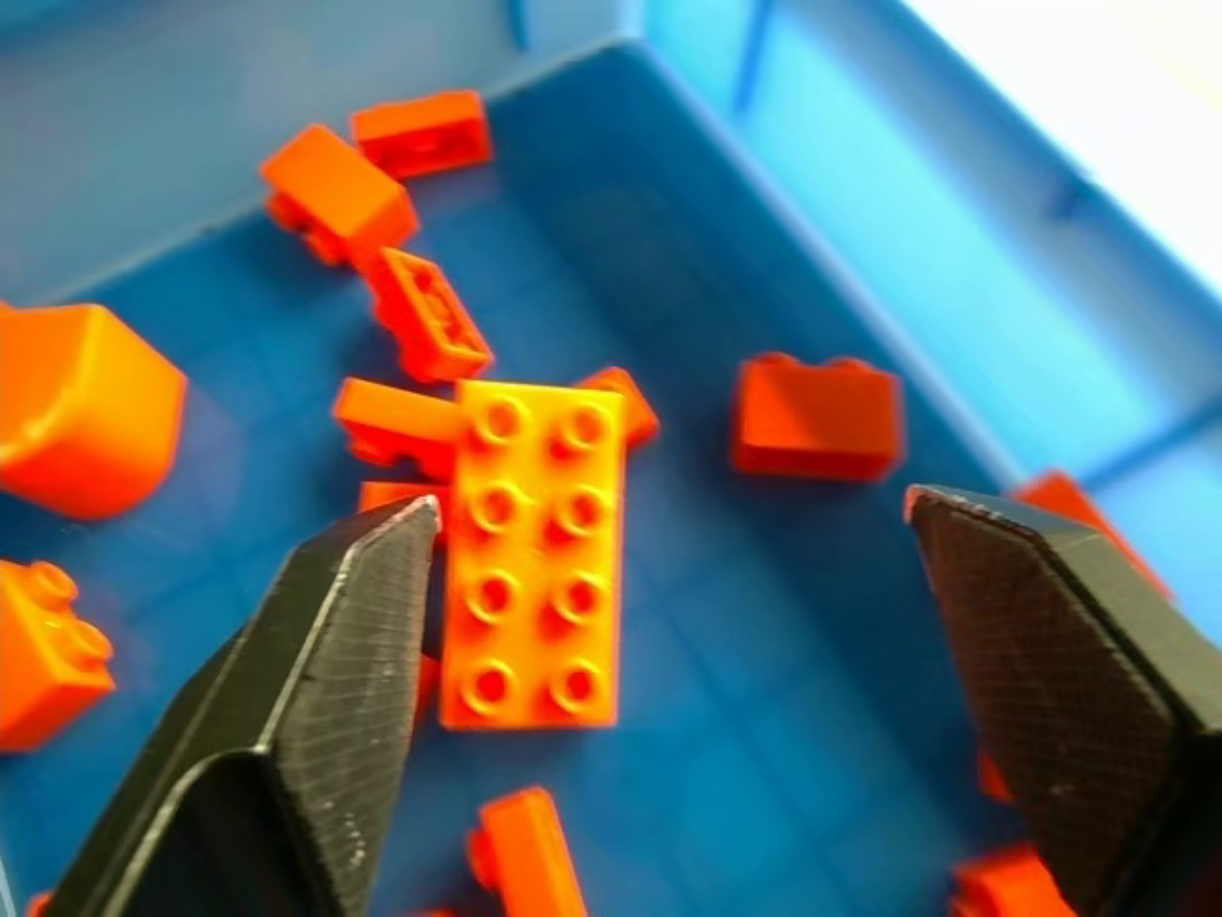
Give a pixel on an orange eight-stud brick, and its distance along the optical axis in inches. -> (533, 554), 5 in
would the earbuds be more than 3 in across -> I can't tell, because I don't see any earbuds.
